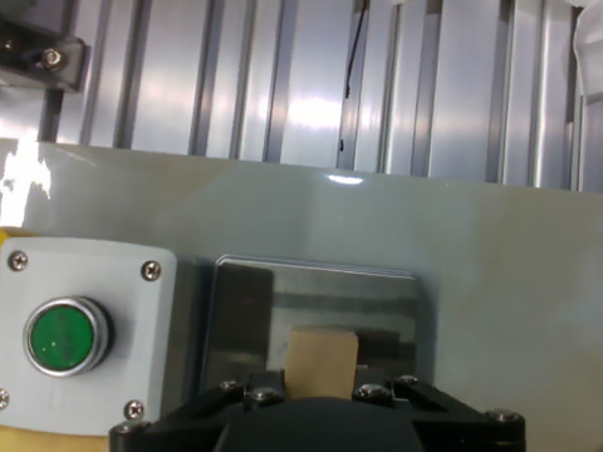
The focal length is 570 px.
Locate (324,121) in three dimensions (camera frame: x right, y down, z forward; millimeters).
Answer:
(13, -57, 306)

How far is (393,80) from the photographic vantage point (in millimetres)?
308

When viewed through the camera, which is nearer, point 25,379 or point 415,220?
point 25,379

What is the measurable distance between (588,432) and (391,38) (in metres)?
0.229

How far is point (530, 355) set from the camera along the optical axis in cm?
28.5

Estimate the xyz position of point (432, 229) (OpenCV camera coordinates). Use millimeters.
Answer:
(69, 2, 294)

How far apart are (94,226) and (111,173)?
2.9 cm

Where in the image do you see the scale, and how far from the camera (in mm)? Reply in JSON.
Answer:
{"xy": [318, 295], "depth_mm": 281}

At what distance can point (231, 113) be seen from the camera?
1.014 feet

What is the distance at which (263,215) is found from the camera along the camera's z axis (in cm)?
29.8

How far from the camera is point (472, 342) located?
0.287 metres

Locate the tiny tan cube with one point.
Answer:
[322, 349]

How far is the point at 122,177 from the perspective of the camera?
0.303m

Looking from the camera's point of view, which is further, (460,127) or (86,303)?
(460,127)

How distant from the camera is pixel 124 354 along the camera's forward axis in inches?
8.68

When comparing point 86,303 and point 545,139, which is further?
point 545,139

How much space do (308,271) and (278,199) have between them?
0.043 metres

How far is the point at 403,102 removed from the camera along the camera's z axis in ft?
1.003

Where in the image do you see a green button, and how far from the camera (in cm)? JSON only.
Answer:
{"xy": [70, 335], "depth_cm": 21.1}

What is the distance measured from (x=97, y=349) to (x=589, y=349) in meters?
0.233
